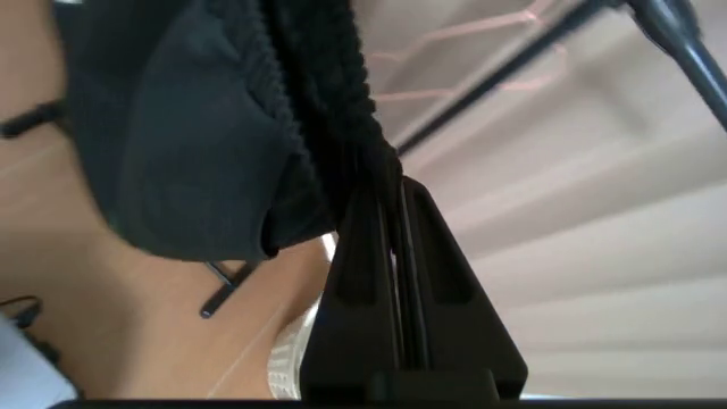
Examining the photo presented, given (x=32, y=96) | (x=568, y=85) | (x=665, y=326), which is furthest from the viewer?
(x=32, y=96)

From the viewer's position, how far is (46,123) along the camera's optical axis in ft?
3.585

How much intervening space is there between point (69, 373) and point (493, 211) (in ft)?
3.816

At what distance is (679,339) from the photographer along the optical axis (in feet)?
2.639

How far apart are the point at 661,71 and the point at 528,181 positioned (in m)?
0.304

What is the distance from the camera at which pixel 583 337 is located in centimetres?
99.8

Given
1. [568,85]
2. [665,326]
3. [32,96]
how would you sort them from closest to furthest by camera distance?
[568,85]
[665,326]
[32,96]

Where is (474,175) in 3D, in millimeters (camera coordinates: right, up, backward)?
(264, 69, -865)

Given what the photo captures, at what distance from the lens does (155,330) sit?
1.067 meters

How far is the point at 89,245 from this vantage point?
1.051 m

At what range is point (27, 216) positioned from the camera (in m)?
1.001

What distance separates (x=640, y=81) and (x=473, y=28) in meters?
0.272

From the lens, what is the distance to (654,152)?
0.609m

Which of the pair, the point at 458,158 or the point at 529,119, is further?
the point at 458,158

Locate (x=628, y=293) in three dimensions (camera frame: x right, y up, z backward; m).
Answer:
(0.599, -0.199, -0.817)

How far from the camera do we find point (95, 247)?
3.474ft

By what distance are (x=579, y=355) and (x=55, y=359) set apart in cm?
142.1

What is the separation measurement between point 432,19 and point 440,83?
117mm

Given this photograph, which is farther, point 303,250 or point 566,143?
point 303,250

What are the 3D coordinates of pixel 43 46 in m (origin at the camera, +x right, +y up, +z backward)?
(-1.013, 0.506, -1.150)

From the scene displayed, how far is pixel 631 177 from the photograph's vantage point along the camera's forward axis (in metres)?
0.656

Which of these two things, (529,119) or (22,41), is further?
(22,41)

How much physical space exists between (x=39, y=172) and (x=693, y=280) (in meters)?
1.632
